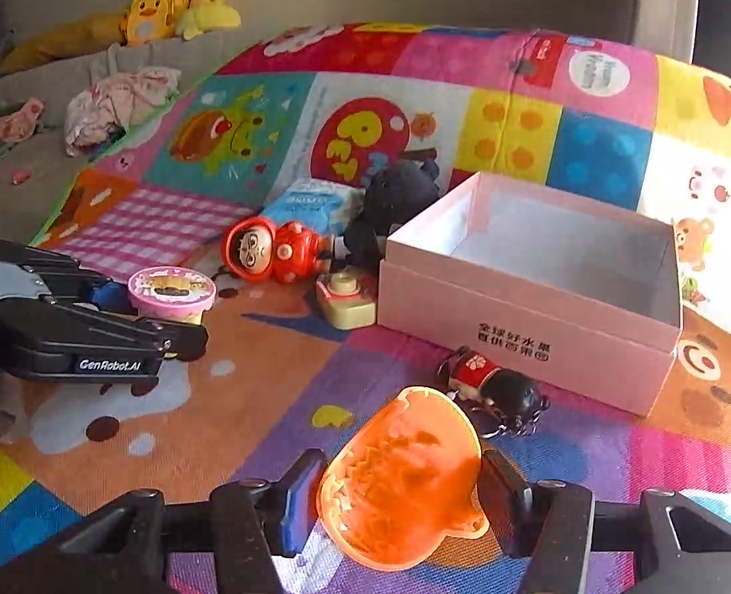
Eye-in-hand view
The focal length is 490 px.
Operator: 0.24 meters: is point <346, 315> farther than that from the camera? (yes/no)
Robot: yes
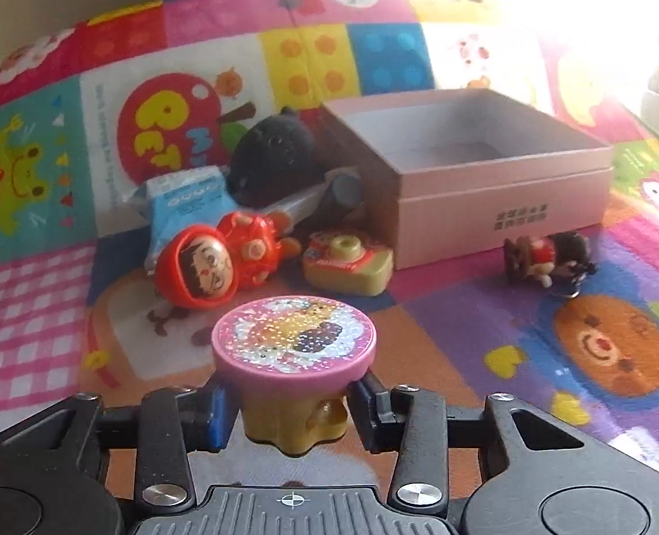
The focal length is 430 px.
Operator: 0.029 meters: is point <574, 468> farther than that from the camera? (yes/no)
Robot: yes
